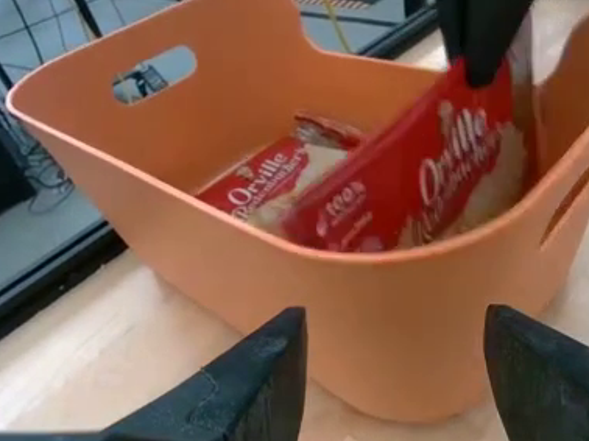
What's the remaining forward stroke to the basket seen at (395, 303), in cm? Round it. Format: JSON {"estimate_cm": 2}
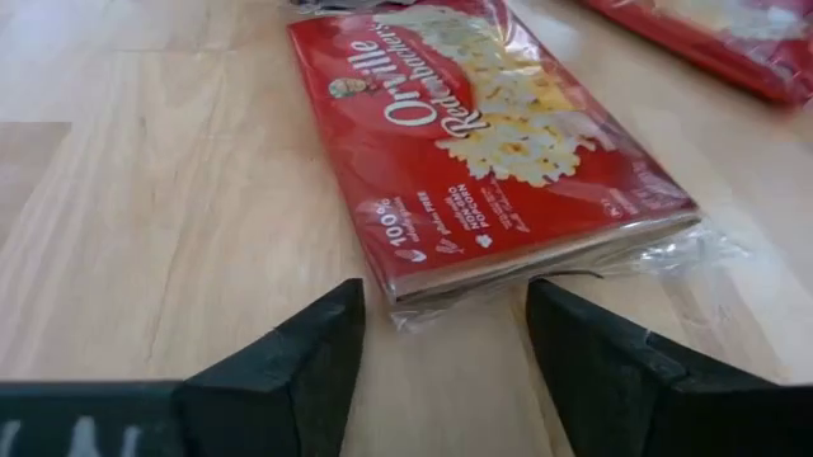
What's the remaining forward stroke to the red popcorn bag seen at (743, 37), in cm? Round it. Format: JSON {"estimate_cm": 11}
